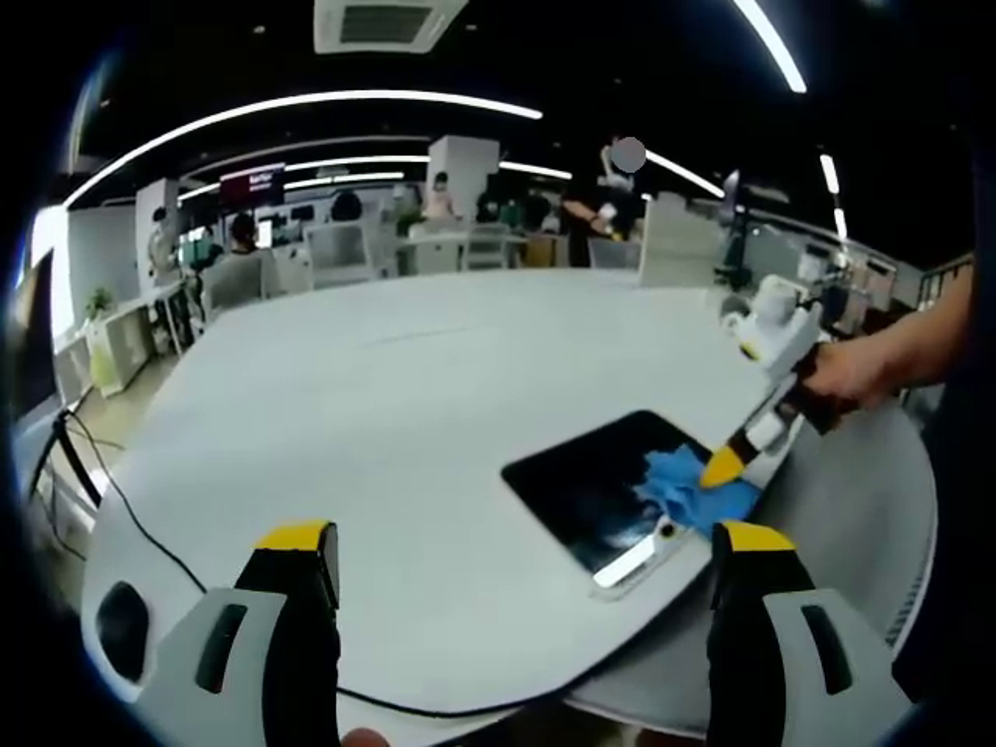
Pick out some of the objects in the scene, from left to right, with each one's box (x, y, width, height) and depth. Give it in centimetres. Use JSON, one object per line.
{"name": "gray office chair", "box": [305, 221, 79, 68], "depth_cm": 174.7}
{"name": "green potted plant", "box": [397, 207, 28, 31], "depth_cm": 282.6}
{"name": "gray office chair", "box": [461, 224, 51, 47], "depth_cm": 320.7}
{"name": "black tablet", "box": [501, 411, 209, 177], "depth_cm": 28.9}
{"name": "gray office chair", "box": [588, 238, 53, 33], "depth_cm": 166.8}

